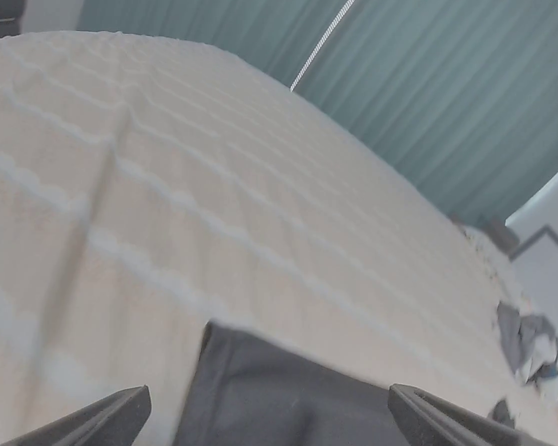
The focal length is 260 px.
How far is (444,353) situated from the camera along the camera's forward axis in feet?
0.95

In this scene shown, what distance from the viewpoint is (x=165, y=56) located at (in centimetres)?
51.6

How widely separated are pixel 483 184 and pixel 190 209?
200.8 cm

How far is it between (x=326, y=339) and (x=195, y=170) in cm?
19.8

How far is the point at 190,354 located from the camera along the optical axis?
127 mm

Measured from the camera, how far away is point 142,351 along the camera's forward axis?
0.11 meters

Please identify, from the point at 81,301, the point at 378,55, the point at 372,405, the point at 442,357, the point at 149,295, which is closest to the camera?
the point at 81,301

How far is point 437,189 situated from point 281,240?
1761 mm

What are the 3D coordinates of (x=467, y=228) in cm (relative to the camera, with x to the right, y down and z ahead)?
(108.9, -0.4, 132.6)

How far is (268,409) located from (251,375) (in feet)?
0.07

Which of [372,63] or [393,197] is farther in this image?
[372,63]

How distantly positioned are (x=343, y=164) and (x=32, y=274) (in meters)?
0.61

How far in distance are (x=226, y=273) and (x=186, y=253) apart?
3.3 cm

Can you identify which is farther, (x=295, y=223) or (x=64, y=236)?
(x=295, y=223)

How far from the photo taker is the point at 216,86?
51.8 centimetres

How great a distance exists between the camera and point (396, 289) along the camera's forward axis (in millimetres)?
328

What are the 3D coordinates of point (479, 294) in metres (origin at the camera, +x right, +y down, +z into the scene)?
(0.623, 0.196, 0.667)

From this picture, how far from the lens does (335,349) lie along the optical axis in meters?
0.19

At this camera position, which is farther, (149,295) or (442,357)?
(442,357)

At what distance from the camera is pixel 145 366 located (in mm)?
108

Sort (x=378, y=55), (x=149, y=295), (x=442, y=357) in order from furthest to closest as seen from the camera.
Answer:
(x=378, y=55)
(x=442, y=357)
(x=149, y=295)

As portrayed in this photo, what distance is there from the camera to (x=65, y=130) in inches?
7.49

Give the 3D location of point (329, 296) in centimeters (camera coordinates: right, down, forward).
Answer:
(4.8, 6.7, 23.3)
